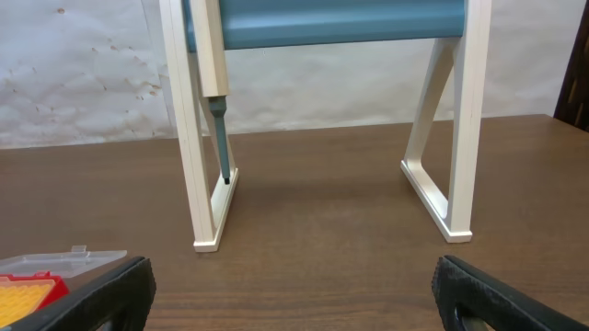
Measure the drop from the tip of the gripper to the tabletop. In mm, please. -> 177 mm
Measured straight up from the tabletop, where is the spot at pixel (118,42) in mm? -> 190 mm
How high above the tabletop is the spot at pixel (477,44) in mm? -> 204 mm
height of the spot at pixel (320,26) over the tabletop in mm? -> 225 mm
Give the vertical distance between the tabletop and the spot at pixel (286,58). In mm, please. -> 144 mm
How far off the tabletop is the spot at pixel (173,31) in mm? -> 228 mm
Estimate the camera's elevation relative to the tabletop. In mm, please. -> 254 mm
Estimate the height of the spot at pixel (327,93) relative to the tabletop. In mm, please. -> 74 mm
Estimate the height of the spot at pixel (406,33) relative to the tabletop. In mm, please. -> 215 mm
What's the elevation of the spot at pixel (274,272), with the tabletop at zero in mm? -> 0 mm
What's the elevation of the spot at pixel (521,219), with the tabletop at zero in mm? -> 0 mm
